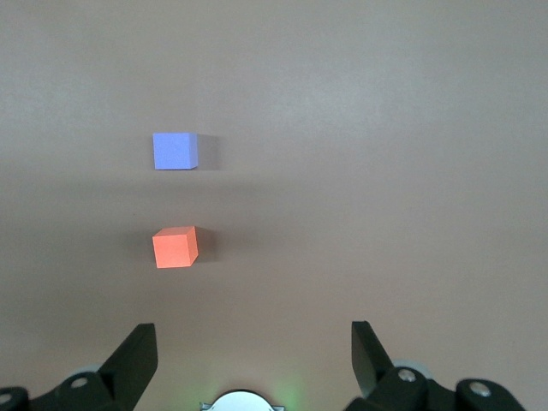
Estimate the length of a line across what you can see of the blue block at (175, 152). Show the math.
Physical span ≈ 6.0 cm
Edges: (175, 133), (175, 169)
Span in pixels = 169 − 133 = 36 px
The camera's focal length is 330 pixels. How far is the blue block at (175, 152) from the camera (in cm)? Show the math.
Distance from the camera = focal length × physical span ÷ span in pixels = 330 × 6.0 ÷ 36 = 55.0 cm
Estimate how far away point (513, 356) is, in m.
0.704
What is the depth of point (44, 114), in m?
0.607
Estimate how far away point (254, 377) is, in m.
0.727
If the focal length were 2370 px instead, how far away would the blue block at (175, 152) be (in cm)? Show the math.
Distance from the camera = focal length × physical span ÷ span in pixels = 2370 × 6.0 ÷ 36 = 395.0 cm
